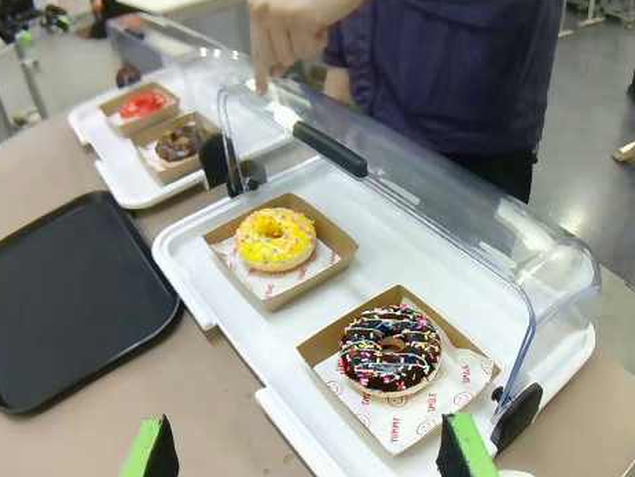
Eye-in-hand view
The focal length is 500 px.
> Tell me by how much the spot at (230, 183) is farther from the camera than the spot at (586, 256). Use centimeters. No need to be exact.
~29 cm
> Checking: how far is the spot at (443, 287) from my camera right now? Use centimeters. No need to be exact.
~53 cm
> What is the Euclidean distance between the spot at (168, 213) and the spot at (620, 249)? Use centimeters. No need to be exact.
~175 cm
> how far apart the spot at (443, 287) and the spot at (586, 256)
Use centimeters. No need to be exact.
~21 cm
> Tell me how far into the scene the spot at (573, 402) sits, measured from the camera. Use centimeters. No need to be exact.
~41 cm
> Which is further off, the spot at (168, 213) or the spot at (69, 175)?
The spot at (69, 175)
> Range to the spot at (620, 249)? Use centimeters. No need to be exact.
~172 cm
